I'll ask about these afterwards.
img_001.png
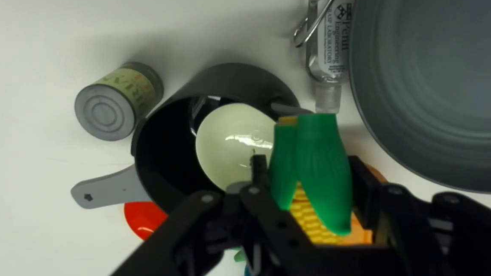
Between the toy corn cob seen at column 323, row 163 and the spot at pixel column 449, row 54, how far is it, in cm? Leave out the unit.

17.2

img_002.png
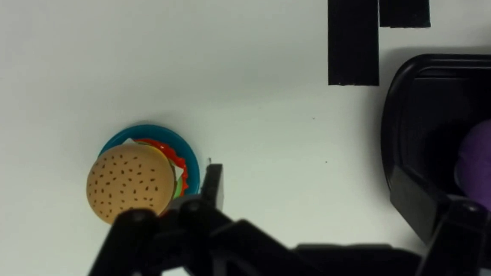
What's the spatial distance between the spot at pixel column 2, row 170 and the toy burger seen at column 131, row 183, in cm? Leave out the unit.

16.3

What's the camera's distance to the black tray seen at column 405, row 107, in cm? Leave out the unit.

29.7

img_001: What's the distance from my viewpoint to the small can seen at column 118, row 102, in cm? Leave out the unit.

21.5

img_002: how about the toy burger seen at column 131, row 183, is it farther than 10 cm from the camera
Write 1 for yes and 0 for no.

1

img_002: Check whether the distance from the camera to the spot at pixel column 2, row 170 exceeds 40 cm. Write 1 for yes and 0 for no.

0

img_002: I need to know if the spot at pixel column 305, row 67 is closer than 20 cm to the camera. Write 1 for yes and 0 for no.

0

